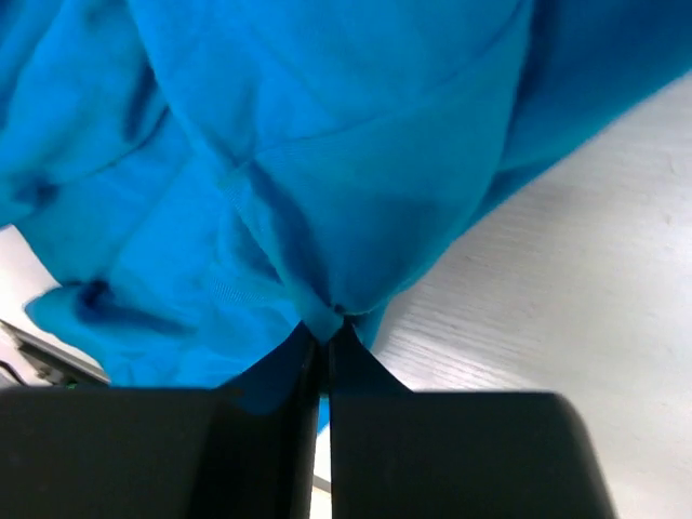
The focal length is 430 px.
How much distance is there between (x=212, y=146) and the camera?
0.440 feet

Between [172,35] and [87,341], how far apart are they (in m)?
0.185

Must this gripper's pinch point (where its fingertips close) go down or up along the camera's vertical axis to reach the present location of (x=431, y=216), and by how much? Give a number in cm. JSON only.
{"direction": "up", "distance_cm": 3.0}

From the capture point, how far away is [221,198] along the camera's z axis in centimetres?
15.3

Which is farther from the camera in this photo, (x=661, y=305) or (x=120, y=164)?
(x=120, y=164)

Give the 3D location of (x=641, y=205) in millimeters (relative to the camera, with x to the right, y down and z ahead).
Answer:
(69, -14, 97)

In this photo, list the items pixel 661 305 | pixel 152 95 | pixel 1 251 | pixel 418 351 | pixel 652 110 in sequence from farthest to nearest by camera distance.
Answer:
pixel 1 251 → pixel 418 351 → pixel 152 95 → pixel 661 305 → pixel 652 110

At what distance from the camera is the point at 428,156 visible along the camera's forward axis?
104mm

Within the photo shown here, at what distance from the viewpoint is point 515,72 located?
8.7 cm

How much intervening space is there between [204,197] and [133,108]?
3.8cm

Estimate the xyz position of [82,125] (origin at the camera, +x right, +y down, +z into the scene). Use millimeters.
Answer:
(-99, -53, 158)

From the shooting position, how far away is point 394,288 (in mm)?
127

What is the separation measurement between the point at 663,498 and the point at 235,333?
0.593 ft

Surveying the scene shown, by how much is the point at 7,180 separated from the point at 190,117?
4.89 inches

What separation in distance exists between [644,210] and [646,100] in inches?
1.03

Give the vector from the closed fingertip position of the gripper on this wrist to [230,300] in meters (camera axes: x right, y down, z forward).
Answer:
(-0.040, -0.003, 0.022)

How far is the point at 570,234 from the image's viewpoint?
11.0 centimetres

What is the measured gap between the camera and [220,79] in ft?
0.403

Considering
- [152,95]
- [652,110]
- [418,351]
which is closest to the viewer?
[652,110]

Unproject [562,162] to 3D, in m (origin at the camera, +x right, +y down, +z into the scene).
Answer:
(0.051, -0.024, 0.099)

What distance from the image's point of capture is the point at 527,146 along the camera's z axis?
0.313 feet

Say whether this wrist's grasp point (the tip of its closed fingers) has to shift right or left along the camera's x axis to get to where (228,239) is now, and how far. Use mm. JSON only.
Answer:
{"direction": "left", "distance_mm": 36}

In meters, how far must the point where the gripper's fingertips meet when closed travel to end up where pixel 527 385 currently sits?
0.077

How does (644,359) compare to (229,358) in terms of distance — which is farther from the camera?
(229,358)

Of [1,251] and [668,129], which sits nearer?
[668,129]

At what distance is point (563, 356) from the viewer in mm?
137

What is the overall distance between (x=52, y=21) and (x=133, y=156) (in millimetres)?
48
